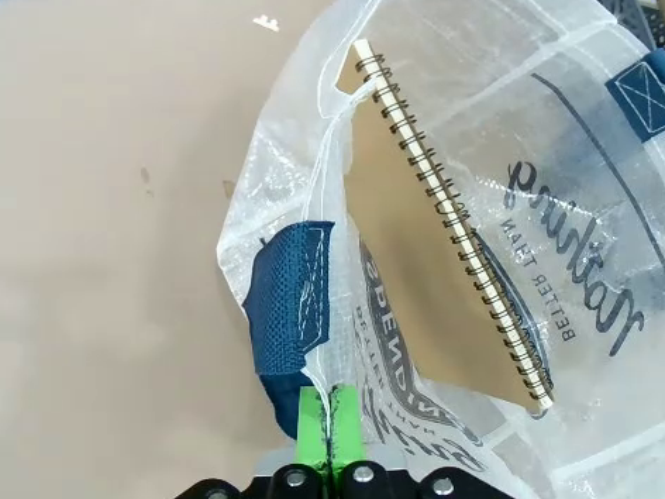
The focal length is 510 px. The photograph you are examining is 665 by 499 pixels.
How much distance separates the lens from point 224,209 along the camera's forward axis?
348 mm

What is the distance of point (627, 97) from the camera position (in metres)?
0.21

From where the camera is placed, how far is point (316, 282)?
14.5cm

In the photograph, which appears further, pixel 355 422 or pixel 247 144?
pixel 247 144

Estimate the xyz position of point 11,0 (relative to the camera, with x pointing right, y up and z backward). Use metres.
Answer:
(-0.256, 0.201, -0.316)

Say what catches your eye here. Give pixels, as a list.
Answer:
- brown spiral-bound notebook [426,262]

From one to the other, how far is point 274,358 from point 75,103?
286 mm

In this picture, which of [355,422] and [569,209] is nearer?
[355,422]

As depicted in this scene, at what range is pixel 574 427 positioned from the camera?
28.4 centimetres

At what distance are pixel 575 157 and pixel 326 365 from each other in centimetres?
19.6

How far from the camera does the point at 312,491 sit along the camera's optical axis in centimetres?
9.5

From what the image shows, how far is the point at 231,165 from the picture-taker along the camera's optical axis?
0.35 meters

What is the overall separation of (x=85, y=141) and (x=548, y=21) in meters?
0.30

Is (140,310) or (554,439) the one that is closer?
(554,439)

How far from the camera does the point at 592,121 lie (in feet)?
0.77

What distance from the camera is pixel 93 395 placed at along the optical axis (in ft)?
1.01

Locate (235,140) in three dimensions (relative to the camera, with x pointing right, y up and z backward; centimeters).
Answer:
(-6.9, 7.8, -35.6)

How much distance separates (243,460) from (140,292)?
134 mm
